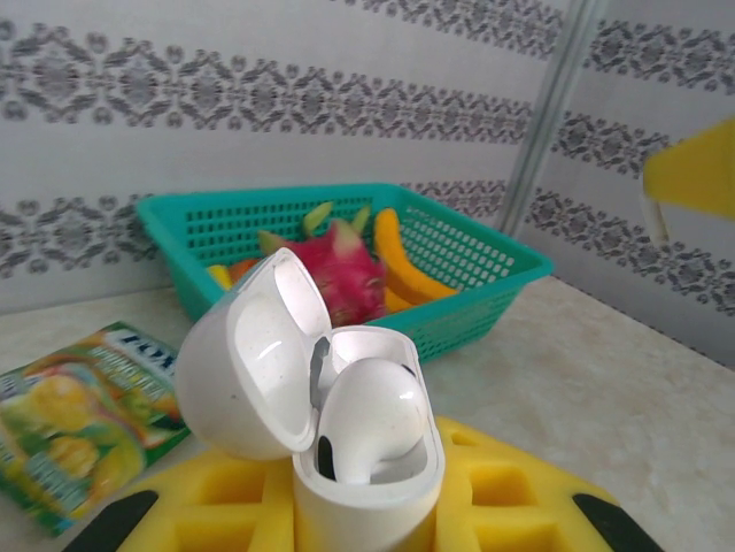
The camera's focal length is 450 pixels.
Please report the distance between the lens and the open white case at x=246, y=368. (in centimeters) 5.4 cm.
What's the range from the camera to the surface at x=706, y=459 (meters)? The camera is 0.405 m from the surface at x=706, y=459.
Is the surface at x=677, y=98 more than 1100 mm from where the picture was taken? no
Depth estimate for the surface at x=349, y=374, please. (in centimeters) Somewhere near 6.5 cm.
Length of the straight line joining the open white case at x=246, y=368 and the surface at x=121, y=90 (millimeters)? It comes to 410 mm.
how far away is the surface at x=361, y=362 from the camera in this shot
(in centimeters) The camera is 6.6 cm from the surface at x=361, y=362.
